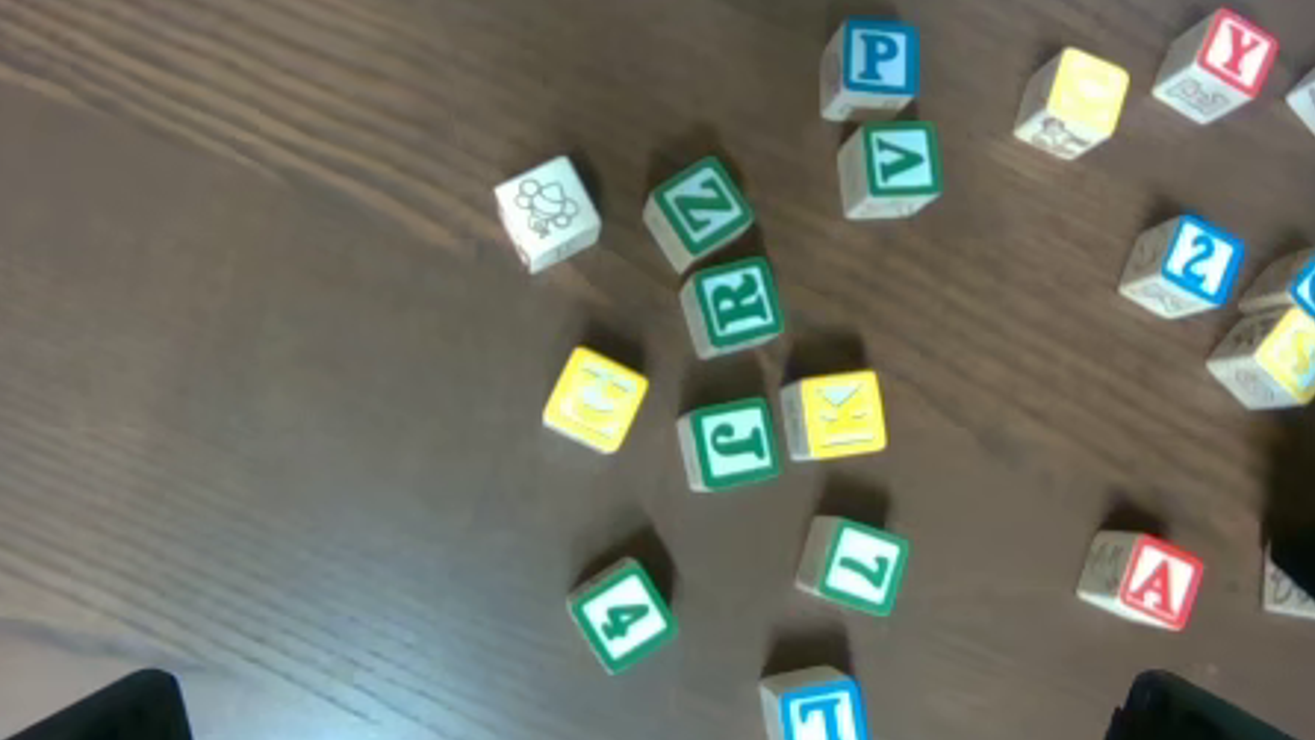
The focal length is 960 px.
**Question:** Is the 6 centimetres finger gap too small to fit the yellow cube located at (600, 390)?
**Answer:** Nope

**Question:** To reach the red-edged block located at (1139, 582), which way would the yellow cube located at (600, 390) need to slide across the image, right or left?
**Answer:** Right

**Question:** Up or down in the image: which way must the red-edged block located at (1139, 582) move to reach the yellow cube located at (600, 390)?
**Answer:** Up

